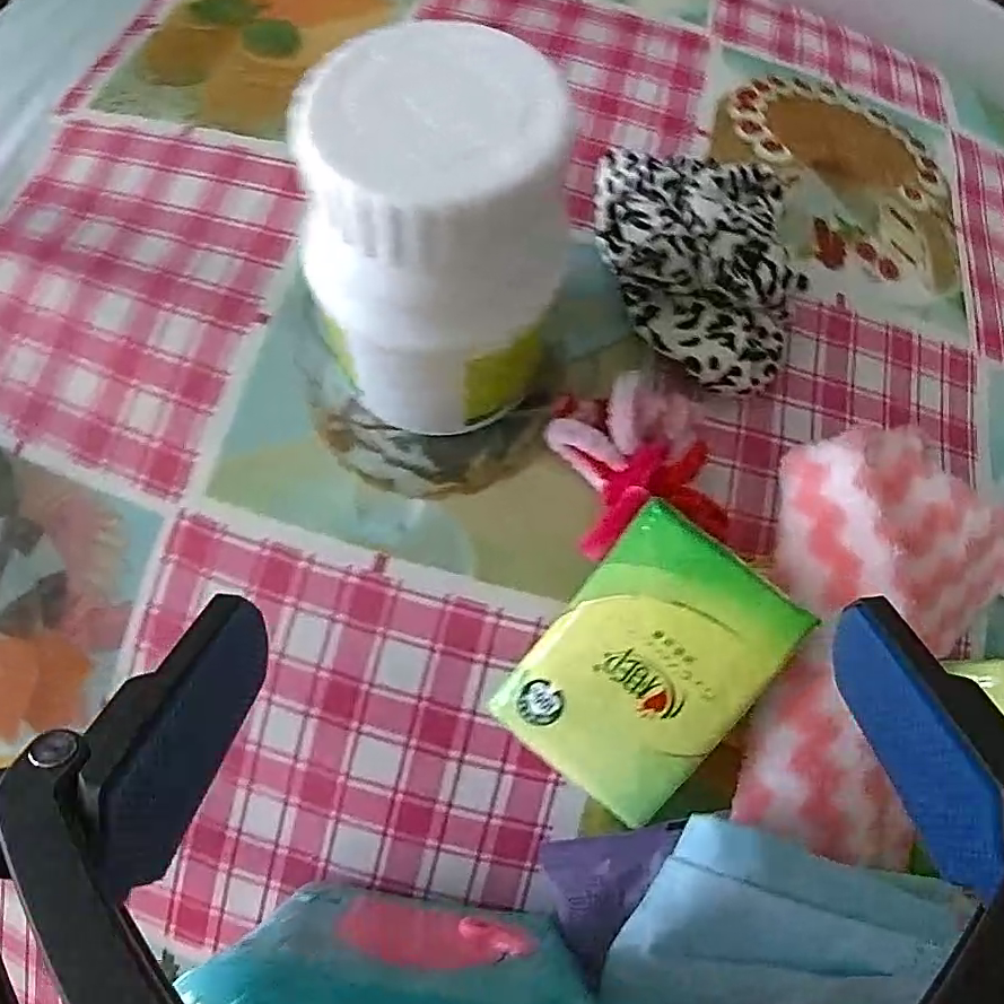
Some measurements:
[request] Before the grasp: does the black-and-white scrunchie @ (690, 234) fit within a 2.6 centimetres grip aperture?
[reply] No
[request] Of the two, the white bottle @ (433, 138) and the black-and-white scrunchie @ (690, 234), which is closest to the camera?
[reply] The closer one is the white bottle.
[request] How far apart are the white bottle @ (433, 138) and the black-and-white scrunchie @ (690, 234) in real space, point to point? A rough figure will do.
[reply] Somewhere around 10 centimetres.
